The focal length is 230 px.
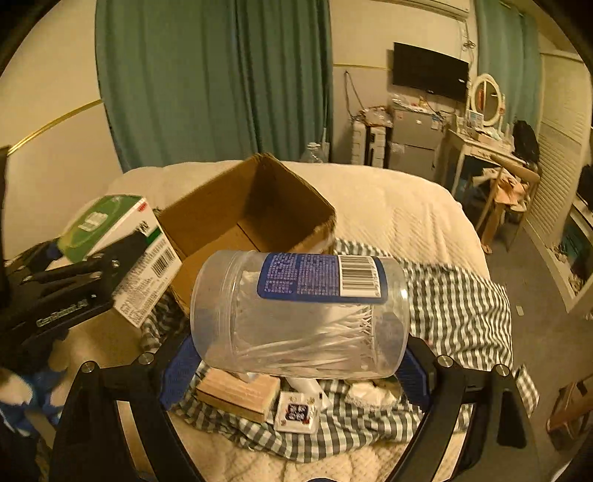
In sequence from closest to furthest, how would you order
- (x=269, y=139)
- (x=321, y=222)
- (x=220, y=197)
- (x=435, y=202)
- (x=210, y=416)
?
(x=210, y=416), (x=321, y=222), (x=220, y=197), (x=435, y=202), (x=269, y=139)

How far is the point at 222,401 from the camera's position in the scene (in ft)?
0.784

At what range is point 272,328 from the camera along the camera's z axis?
0.076 metres

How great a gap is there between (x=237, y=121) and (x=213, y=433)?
7.750ft

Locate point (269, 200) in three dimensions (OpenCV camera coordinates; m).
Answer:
(-0.061, -0.094, 0.519)

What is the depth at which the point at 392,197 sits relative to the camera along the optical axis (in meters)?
0.552

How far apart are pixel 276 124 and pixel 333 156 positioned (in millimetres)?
674

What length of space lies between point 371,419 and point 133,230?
346 millimetres

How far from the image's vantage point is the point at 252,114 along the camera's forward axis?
2112 millimetres

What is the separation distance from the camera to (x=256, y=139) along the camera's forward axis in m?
2.302

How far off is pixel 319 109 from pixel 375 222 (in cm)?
190.9

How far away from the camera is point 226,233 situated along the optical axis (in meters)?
0.507

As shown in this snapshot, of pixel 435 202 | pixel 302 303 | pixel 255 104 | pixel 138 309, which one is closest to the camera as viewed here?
pixel 302 303

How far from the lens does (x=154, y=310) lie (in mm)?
337

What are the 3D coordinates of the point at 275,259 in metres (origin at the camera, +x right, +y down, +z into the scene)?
(-0.008, 0.007, 0.091)

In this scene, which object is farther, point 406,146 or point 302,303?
point 406,146

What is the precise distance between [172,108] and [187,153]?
1.183 feet

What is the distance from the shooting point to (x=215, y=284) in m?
0.083

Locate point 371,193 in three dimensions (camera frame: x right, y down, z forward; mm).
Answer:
(194, -125, 568)

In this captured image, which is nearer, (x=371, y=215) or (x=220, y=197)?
(x=220, y=197)

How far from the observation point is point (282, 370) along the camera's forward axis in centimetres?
7.7

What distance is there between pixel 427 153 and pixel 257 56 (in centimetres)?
183.4

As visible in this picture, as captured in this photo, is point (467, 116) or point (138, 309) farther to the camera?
point (467, 116)
